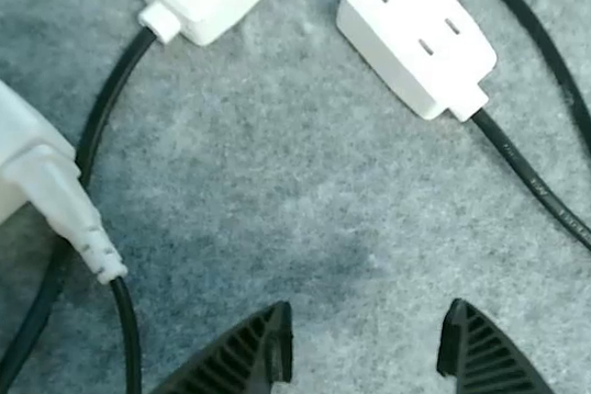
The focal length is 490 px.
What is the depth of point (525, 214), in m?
0.164
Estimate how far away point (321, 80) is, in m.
0.166
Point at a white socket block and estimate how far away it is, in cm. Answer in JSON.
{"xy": [7, 127], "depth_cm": 12.6}
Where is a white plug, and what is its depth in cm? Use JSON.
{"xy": [402, 20], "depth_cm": 15.5}
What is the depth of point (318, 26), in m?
0.170
